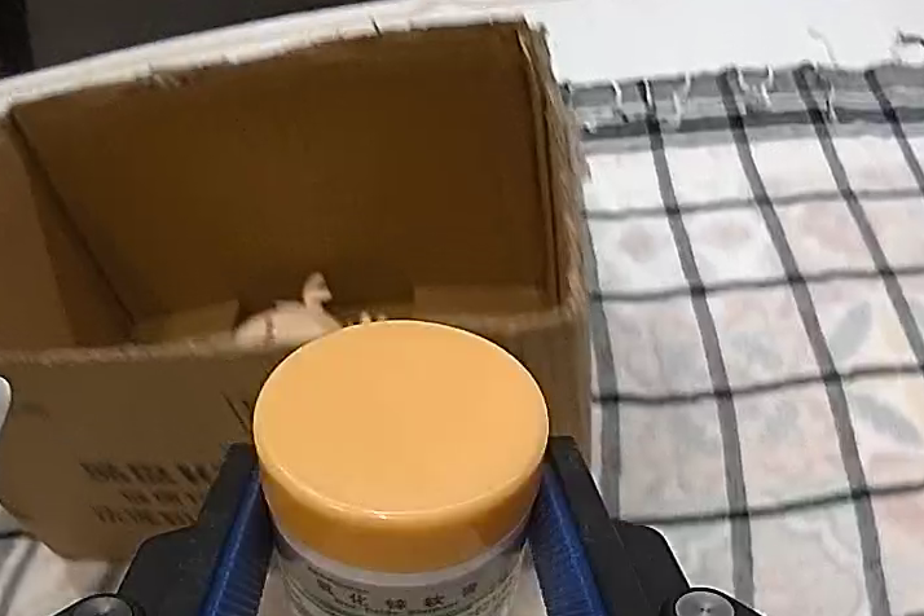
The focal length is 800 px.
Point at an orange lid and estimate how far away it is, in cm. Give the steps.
Pixel: (399, 441)
Opposite edges: (256, 447), (544, 447)
Size in the image = 544 - 256 = 288 px
Real size ≈ 3.7 cm
Distance = focal length · real size / size in the image = 800 · 3.7 / 288 = 10.3 cm
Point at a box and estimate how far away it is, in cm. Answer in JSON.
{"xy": [180, 413], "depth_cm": 21.3}
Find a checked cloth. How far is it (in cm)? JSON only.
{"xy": [903, 403], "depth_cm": 29.2}
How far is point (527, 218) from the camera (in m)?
0.34
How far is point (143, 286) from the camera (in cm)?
39.1
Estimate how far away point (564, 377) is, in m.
0.19
